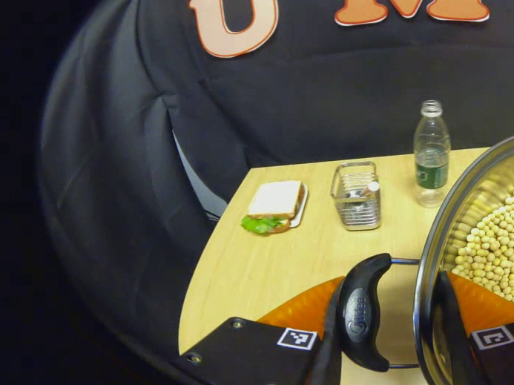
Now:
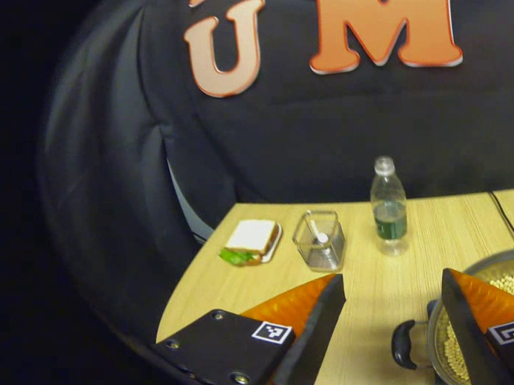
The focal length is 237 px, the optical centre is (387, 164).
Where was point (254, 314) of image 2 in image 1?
on the gripper
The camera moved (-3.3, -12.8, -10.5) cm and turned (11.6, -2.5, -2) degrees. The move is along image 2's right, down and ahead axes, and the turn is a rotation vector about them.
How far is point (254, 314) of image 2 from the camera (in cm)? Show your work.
Match in image 1: it moves with the camera, so can't triangulate
Depth by eye ≈ 7.3 cm
